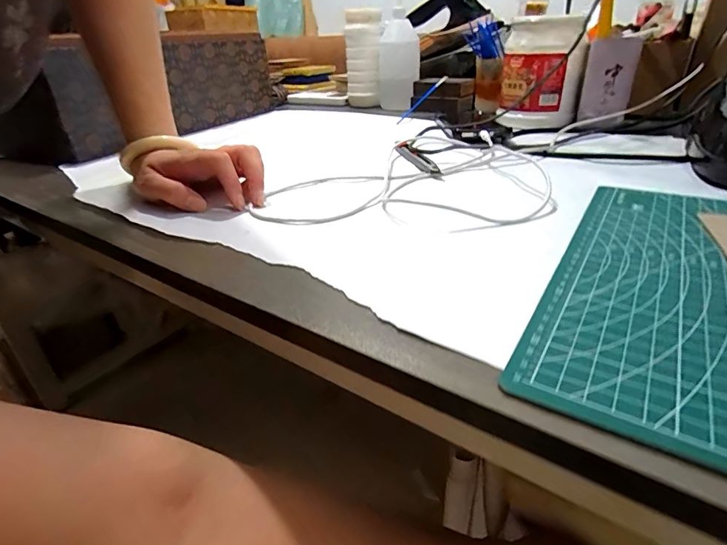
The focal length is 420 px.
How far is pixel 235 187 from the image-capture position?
372 mm

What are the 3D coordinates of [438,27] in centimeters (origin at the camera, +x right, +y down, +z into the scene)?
(15.7, -51.3, 88.1)

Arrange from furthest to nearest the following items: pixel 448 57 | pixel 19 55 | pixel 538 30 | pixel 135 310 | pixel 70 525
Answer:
pixel 135 310 > pixel 448 57 > pixel 538 30 > pixel 19 55 > pixel 70 525

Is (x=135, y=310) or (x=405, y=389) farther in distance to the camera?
(x=135, y=310)

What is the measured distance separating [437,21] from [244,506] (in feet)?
3.119

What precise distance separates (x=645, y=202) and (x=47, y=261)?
4.016 feet

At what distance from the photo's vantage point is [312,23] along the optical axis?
248.1 cm

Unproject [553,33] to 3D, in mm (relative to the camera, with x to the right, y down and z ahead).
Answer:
(259, -326, 574)

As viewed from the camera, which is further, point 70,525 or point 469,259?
point 469,259

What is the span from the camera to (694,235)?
0.292 meters

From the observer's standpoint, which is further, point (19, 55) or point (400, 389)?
point (19, 55)

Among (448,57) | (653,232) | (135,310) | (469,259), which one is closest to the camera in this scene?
(653,232)

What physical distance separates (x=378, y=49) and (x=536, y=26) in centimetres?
33.6

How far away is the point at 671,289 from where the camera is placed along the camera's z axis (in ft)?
0.768

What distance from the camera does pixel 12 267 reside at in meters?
0.963

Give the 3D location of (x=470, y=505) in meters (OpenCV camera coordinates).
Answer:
(0.119, 0.260, 0.469)

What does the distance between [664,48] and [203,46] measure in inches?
28.53

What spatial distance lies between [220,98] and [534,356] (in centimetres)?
75.5

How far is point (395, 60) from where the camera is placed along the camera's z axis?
82.3cm

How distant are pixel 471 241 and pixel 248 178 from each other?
26.0 centimetres

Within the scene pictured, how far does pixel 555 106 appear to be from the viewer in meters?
0.605

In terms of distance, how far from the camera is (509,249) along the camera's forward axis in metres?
0.470

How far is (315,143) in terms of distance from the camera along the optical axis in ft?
2.902
